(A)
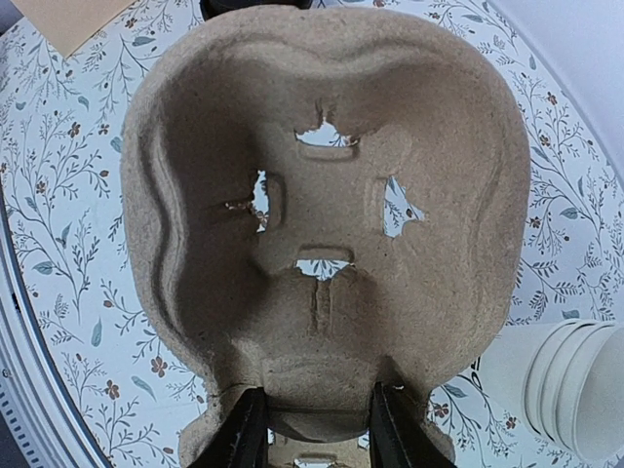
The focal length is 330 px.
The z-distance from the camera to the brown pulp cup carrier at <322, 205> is 12 cm.
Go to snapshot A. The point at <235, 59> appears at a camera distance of 7 cm.
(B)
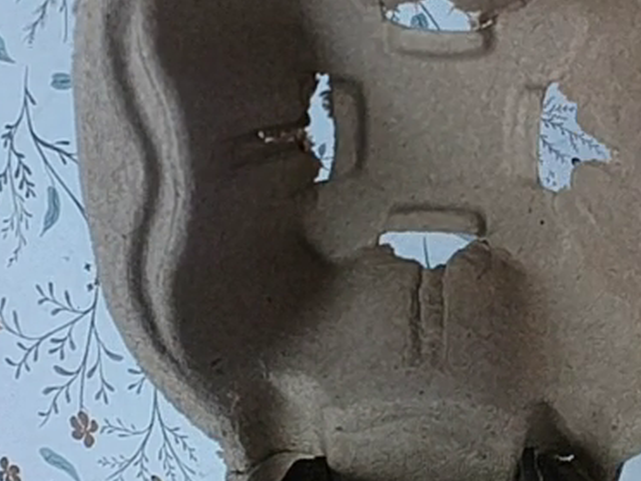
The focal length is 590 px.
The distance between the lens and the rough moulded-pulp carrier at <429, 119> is 11 cm.
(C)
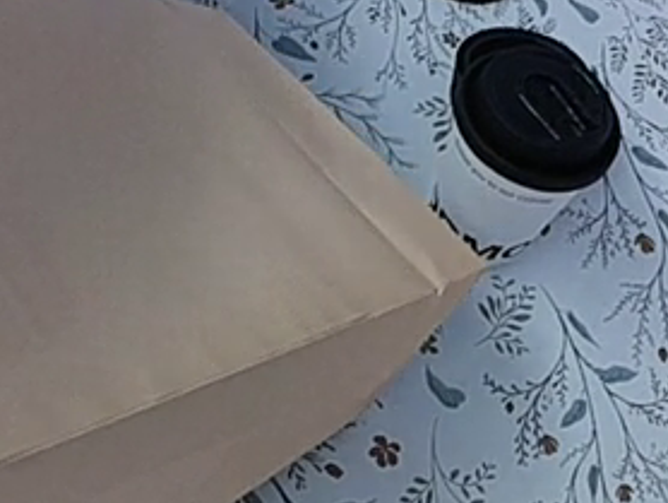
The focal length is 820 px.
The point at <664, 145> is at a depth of 57 cm.
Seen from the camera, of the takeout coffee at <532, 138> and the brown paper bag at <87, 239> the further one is the takeout coffee.
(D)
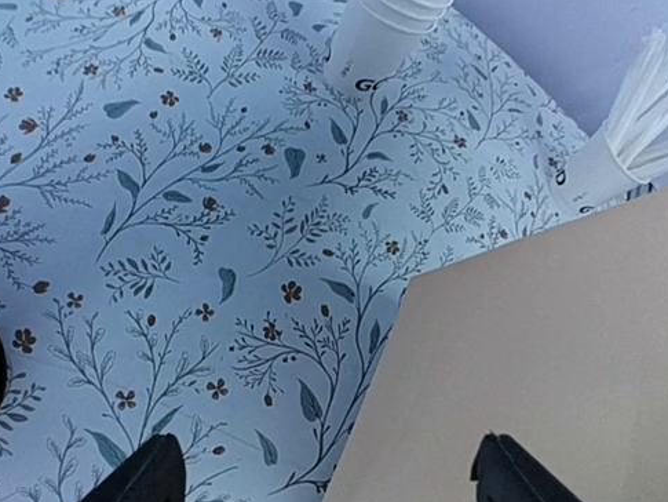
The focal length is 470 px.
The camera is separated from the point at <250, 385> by 31 cm.
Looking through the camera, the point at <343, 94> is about 46 cm away.
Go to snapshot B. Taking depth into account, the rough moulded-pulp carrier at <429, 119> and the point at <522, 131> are 2 cm apart.
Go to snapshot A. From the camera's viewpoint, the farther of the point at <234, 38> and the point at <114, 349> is the point at <114, 349>.
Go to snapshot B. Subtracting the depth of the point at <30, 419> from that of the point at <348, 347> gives -19 cm.
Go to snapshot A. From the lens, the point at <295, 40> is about 7 cm away.
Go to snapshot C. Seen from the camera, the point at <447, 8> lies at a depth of 60 cm.
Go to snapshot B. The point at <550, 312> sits 10 cm from the camera.
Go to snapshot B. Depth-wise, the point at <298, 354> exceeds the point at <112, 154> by 2 cm.
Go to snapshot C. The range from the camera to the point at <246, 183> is 30 cm.
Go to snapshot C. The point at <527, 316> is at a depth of 47 cm.
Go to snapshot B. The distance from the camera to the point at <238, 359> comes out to 10 cm.
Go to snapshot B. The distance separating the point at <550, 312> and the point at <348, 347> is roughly 4 cm.
